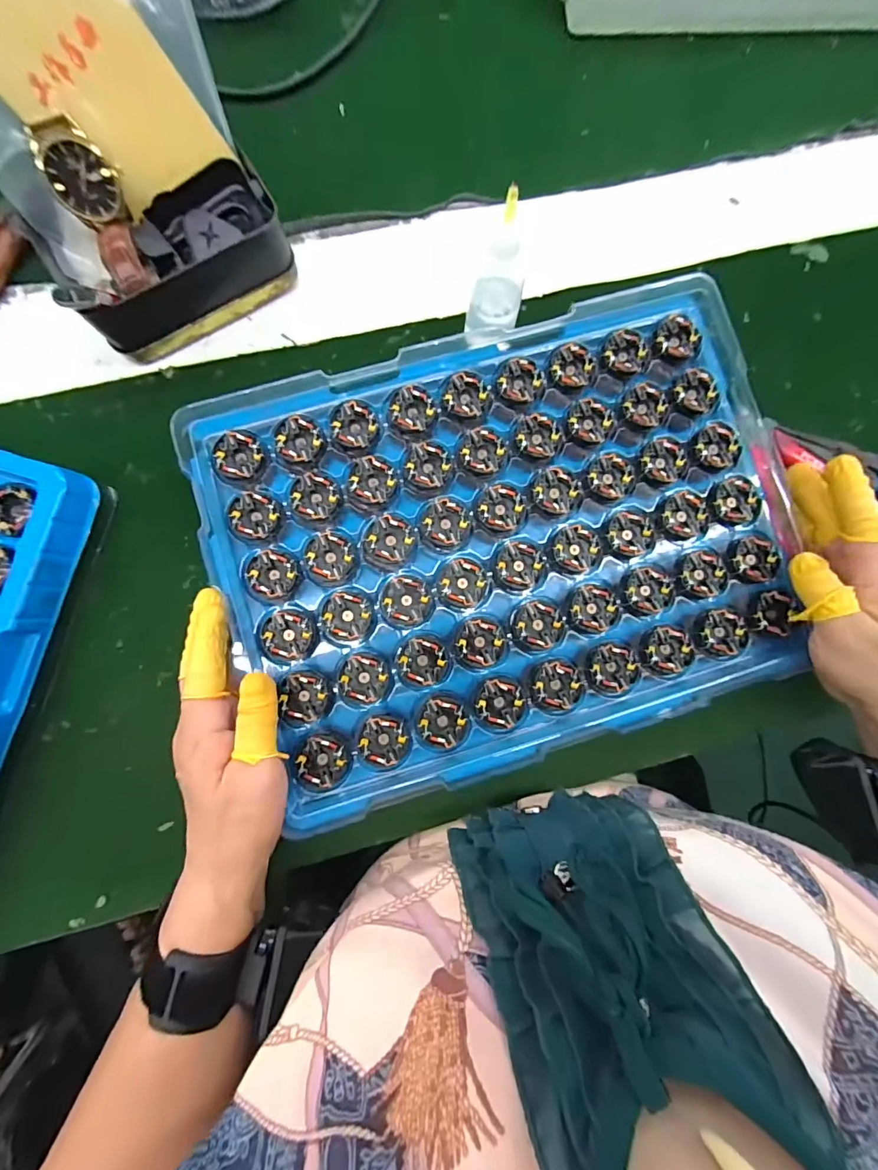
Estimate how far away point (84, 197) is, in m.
0.254
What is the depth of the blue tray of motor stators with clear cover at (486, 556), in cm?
29.0
